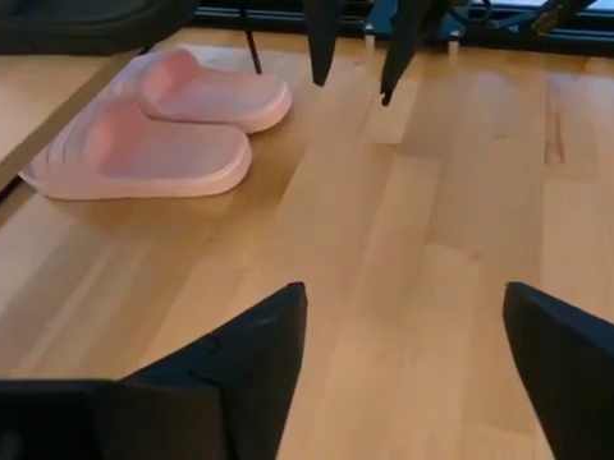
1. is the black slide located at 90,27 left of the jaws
Yes
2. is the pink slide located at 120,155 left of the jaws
Yes
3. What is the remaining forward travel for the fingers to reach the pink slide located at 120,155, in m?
0.339 meters forward.
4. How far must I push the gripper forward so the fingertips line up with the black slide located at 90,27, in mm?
That'd be 222 millimeters.
